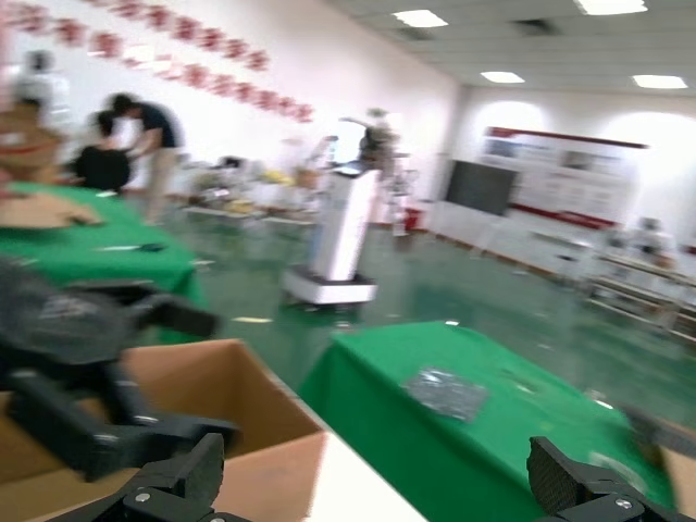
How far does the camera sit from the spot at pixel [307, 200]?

It's roughly 6.13 meters from the lens.

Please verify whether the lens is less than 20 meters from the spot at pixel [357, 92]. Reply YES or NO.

YES.

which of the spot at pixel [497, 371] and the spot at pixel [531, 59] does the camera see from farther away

The farther one is the spot at pixel [531, 59].

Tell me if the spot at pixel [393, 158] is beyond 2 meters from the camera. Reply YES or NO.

YES.

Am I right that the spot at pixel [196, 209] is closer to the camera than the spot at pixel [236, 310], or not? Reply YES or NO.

NO.

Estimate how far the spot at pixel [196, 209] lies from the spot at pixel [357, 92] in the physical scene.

Just about 3.00 meters.

